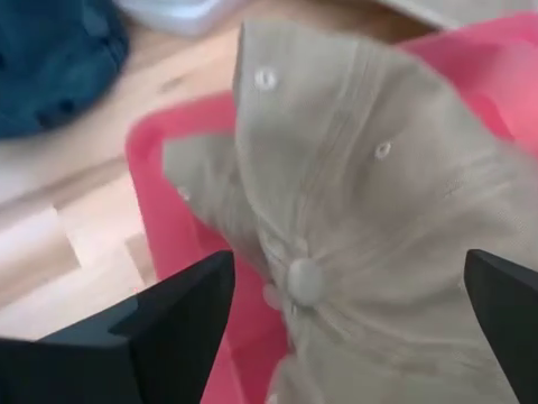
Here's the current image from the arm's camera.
Please give the three-axis offset from the jaws to the tan hat near (385,202). Give it in centimeters.
1.7 cm to the right, 0.4 cm up and 4.8 cm forward.
